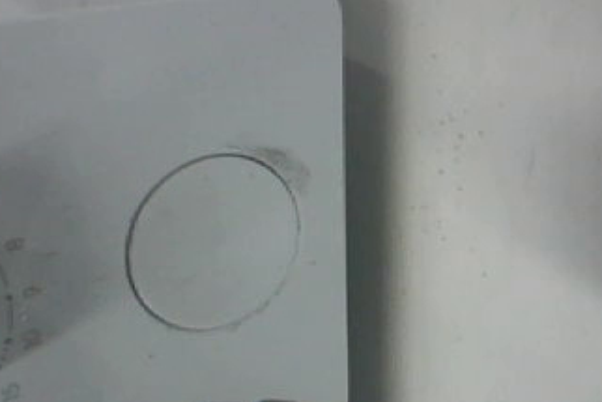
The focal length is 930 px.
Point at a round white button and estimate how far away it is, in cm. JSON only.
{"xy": [214, 244], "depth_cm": 17.5}
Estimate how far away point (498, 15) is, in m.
0.159
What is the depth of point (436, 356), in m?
0.200
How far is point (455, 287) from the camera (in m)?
0.188
